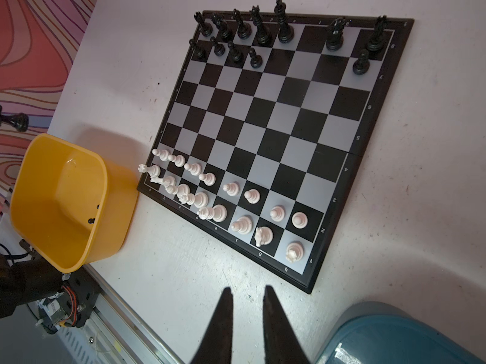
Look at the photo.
Prompt: Suppose the left side of the image were blacked out. Would the black pawn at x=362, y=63 be hidden?
Response: no

Prompt: Hand placement for shoving the black pawn away from the gripper: right or left side of it, from the camera's view?
Response: left

